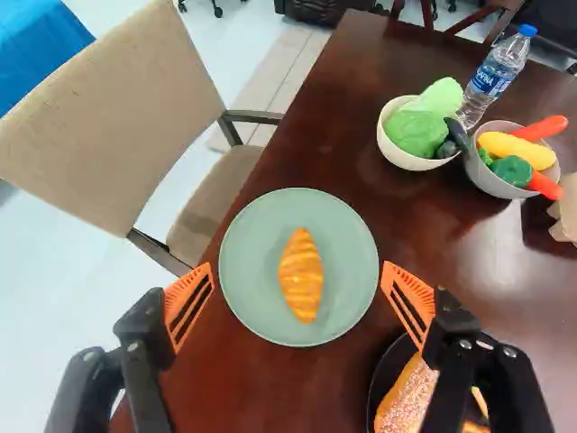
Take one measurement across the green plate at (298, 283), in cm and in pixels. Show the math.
Actual size ≈ 26.3 cm
Endpoints: (298, 188), (298, 346)
Size in pixels = 346 − 188 = 158 px
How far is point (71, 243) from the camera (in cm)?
113.7
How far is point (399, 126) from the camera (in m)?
0.393
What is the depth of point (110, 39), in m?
0.403
